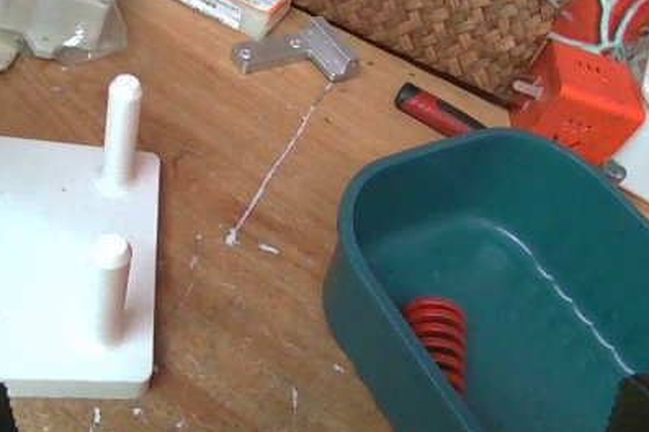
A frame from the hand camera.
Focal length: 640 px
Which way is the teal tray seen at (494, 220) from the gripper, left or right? My answer: right.
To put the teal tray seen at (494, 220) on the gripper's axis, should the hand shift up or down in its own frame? To aim directly at the teal tray seen at (494, 220), the end effector must shift, in its own frame, down.
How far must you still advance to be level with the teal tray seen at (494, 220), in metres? The teal tray seen at (494, 220): 0.245 metres.
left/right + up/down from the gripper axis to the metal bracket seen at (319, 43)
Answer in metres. Move the gripper 0.002 metres right and 0.032 metres down.
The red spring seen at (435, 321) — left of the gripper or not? no
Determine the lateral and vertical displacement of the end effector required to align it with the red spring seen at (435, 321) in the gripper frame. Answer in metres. To center the red spring seen at (435, 321) on the tool axis, the gripper moves 0.054 metres right and 0.107 metres down.
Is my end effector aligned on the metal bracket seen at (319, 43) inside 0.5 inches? no
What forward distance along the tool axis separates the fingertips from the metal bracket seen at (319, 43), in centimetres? About 35.1 centimetres along the axis.
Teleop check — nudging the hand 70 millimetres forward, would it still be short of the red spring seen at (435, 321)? yes
